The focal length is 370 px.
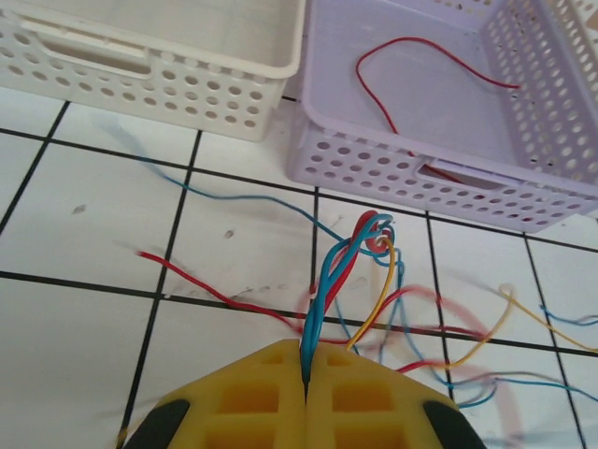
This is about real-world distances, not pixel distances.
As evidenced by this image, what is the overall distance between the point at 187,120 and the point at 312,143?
0.106m

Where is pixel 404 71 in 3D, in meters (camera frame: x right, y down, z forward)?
(0.117, -0.169, 0.401)

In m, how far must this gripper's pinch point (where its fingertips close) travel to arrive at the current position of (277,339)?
0.147

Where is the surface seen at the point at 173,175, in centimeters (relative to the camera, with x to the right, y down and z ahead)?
(-9.1, -3.8, 27.2)

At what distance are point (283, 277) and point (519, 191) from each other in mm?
188

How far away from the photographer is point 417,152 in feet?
0.762

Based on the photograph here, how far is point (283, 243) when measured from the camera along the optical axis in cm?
26.8

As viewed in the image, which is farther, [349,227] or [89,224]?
[349,227]

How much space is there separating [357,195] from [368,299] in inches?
3.38

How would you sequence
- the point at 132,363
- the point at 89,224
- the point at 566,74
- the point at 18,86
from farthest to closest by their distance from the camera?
the point at 566,74, the point at 18,86, the point at 89,224, the point at 132,363

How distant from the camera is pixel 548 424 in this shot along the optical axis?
25.5 centimetres

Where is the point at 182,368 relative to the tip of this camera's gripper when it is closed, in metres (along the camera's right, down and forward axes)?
(-0.068, 0.048, 0.120)

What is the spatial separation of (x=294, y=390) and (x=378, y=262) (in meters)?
0.221

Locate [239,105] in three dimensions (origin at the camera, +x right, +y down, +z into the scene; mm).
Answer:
(-41, -87, 265)

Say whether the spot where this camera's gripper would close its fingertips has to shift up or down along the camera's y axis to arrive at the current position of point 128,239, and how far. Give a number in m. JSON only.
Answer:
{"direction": "up", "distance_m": 0.026}

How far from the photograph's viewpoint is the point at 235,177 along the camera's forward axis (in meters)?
0.285

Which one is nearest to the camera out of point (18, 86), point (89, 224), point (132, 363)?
point (132, 363)

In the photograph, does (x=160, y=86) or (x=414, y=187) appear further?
(x=414, y=187)

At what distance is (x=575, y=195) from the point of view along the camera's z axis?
0.892ft

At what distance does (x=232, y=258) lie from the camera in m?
0.253

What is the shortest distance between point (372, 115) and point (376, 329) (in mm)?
204

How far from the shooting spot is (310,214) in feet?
0.940

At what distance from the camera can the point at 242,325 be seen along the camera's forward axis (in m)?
0.234

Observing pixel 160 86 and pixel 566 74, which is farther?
pixel 566 74

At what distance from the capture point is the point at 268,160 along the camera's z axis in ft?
0.985

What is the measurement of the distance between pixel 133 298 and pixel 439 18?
48.9 centimetres

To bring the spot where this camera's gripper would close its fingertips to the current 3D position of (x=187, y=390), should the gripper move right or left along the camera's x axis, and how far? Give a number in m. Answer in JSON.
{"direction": "left", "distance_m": 0.022}
